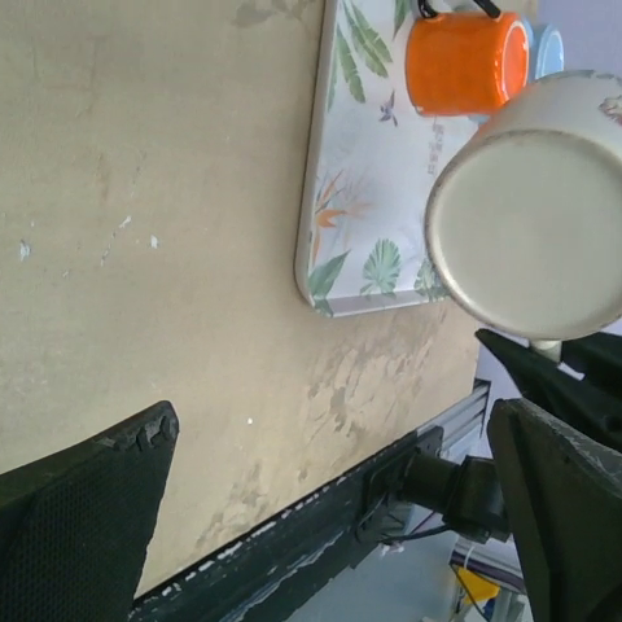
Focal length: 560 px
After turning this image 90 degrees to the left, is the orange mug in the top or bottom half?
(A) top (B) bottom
(A)
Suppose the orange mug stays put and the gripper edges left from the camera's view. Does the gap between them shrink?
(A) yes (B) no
(B)
